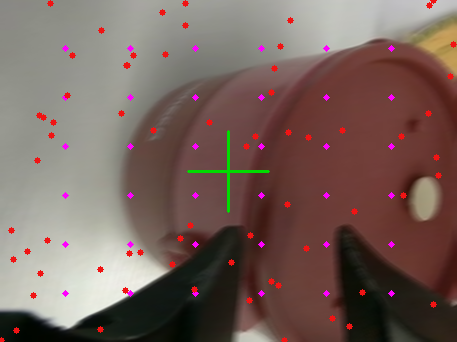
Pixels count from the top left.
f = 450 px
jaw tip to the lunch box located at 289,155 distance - 0.031 m
